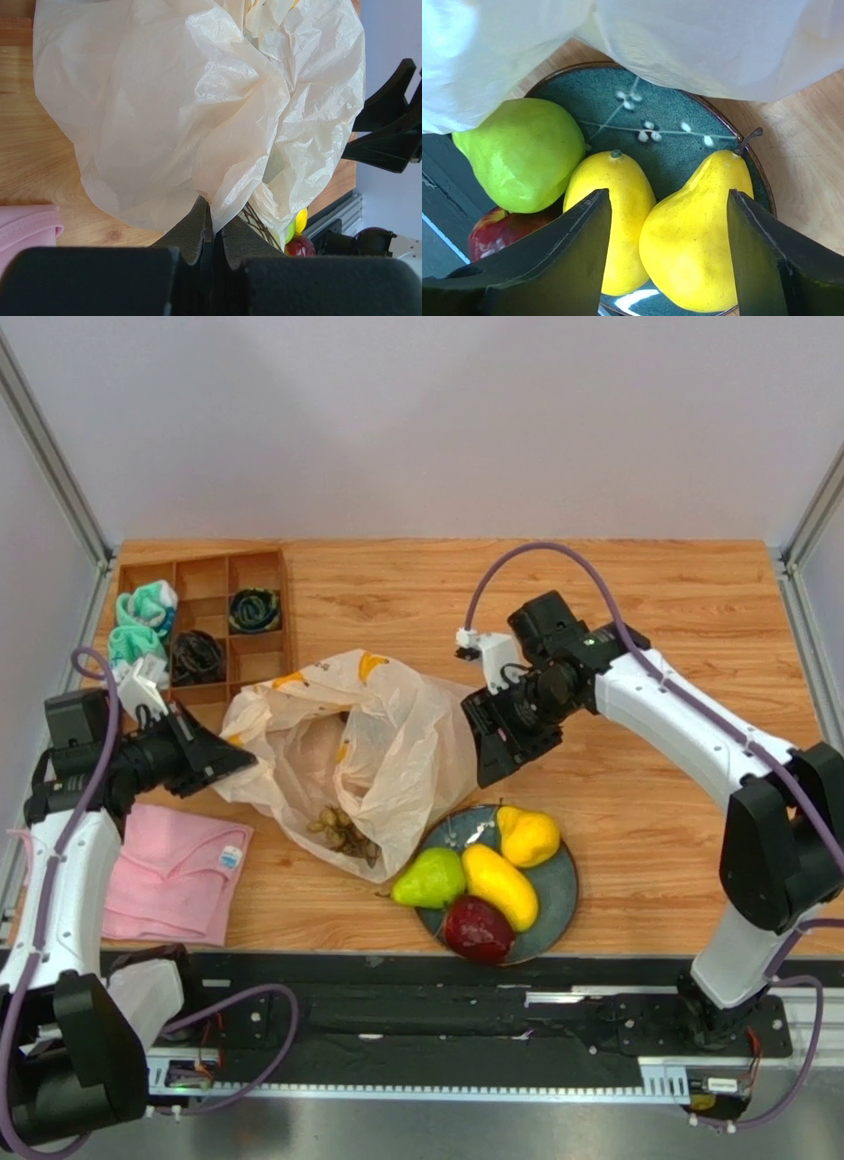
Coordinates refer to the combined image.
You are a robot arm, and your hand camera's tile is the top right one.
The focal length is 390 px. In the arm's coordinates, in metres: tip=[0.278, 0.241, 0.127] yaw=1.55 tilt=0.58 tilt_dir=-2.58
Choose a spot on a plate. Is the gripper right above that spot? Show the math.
Plate: at (668, 141)
Spot straight below the gripper: (720, 126)
Offset right in the picture ~ -0.038 m
Offset up in the picture ~ -0.019 m
Picture right, in the arm's axes = (cos(yaw), sin(yaw)) = (cos(1.55), sin(1.55)) = (0.021, 1.000)
Picture up, in the arm's axes = (-sin(yaw), cos(yaw)) = (-1.000, 0.021)
Move = offset right * picture right + offset up * picture up = -0.038 * (0.021, 1.000) + (-0.019) * (-1.000, 0.021) = (0.018, -0.038) m
New position = tip + move = (0.278, 0.241) + (0.018, -0.038) = (0.296, 0.203) m
Distance to move = sqrt(0.018**2 + (-0.038)**2) = 0.042 m
Lined up (within 0.02 m)? 0.042 >= 0.02, so no
